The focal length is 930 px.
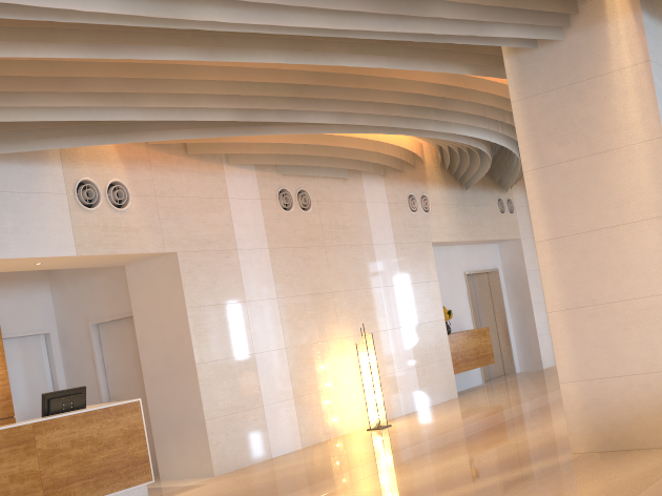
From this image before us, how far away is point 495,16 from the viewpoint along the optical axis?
7391mm

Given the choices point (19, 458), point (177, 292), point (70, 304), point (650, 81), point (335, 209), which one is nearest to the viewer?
point (650, 81)

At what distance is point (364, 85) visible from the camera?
9.43m

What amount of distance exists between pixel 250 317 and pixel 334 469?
2671 mm

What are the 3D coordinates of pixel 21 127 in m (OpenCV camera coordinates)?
(-2.78, -1.07, 8.63)

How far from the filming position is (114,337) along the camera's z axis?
11.9 metres

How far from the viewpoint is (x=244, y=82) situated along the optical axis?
8688mm

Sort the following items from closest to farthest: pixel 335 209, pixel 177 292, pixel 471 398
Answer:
1. pixel 177 292
2. pixel 335 209
3. pixel 471 398

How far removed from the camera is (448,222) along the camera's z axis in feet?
52.4

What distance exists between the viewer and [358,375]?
13.1m

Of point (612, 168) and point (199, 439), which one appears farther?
point (199, 439)

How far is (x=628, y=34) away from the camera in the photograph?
24.9 feet

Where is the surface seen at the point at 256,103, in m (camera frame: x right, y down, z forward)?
(-0.69, -1.35, 8.89)

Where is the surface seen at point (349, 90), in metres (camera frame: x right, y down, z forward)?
(0.19, -1.57, 9.48)

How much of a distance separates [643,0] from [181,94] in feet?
13.1

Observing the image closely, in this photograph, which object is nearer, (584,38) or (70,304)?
(584,38)

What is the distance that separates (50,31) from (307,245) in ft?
22.0

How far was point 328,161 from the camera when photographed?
13.0m

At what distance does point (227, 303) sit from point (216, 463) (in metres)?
1.92

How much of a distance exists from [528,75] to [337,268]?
5587 millimetres

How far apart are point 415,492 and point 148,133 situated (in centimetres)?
427

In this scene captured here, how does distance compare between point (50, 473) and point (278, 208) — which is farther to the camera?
point (278, 208)

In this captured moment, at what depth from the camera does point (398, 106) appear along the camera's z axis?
33.4 feet
